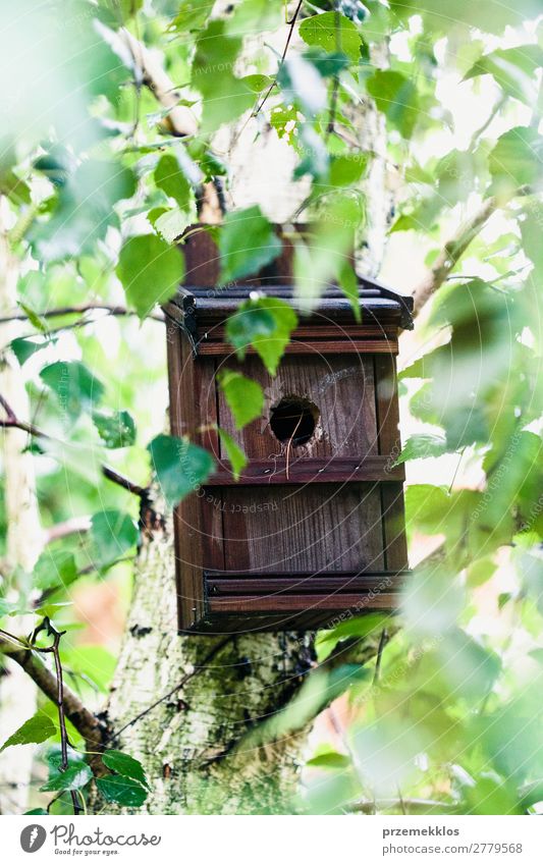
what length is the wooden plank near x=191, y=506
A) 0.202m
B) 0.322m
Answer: A)
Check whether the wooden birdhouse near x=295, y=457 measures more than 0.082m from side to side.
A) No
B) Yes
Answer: B)
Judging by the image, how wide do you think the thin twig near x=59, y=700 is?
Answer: 0.004m
